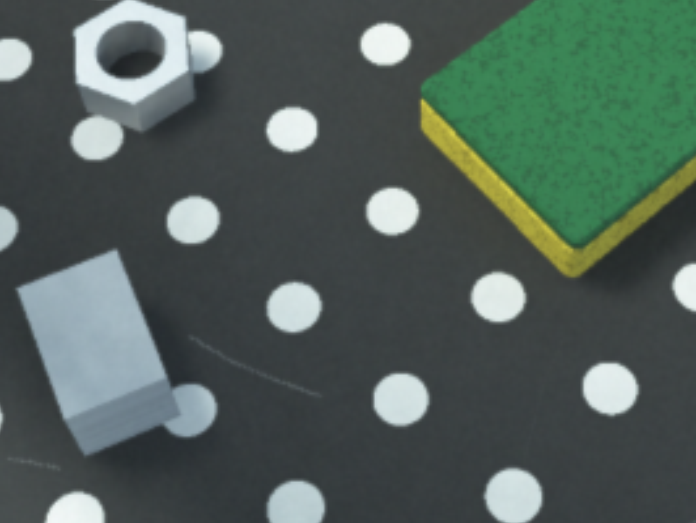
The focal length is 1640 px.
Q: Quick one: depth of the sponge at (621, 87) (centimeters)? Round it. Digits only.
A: 46
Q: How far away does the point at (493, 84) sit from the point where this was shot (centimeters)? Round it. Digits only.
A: 47
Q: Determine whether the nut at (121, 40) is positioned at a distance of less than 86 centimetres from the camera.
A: yes
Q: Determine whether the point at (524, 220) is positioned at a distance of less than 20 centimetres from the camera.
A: no
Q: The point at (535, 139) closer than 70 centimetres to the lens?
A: yes
